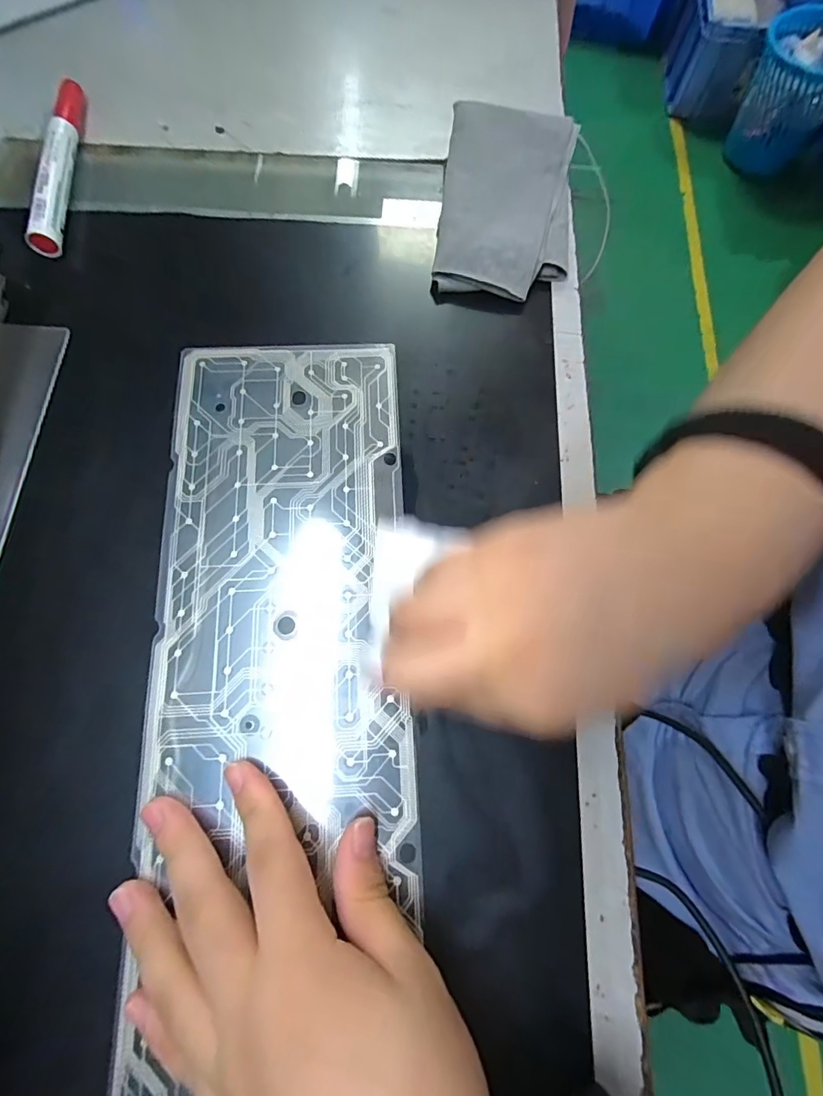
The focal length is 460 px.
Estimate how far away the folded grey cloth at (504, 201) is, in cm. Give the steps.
Edge pixels: (523, 110), (498, 297)
True size across the view ≈ 12.0 cm
Size in the image = sqrt((523 - 498)^2 + (297 - 110)^2) = 189 px
Distance from the camera = focal length * true size / size in the image = 460 * 12.0 / 189 = 29.2 cm
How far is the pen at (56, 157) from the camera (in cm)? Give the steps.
Edge pixels: (73, 80), (41, 255)
True size across the view ≈ 11.2 cm
Size in the image = sqrt((73 - 41)^2 + (255 - 80)^2) = 178 px
Distance from the camera = focal length * true size / size in the image = 460 * 11.2 / 178 = 28.9 cm
